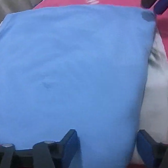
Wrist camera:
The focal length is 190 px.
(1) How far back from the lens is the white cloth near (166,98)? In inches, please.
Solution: approx. 7.5 in
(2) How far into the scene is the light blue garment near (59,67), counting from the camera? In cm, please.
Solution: approx. 24.1 cm
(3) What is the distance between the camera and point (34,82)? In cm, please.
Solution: approx. 23.7 cm
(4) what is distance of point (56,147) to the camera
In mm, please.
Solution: approx. 104 mm
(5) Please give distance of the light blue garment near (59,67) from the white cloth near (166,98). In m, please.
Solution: approx. 0.135 m
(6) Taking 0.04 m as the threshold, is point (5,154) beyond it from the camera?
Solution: yes
